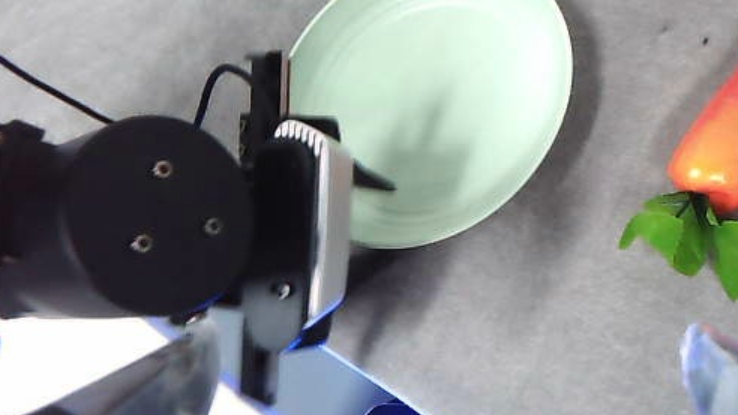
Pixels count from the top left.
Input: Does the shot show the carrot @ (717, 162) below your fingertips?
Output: No.
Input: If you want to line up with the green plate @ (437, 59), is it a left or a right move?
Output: Going by the photo, left.
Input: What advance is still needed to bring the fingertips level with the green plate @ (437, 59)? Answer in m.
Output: Roughly 0.332 m.
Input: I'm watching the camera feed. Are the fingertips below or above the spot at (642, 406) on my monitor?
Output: In the photo, the fingertips are above the spot at (642, 406).
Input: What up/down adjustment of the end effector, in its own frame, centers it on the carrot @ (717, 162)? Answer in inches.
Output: Go 0.8 in down.
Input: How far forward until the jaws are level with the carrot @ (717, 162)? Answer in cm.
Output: It's 19.0 cm.
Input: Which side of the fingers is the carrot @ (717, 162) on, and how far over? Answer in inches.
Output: 4.8 in right, roughly.
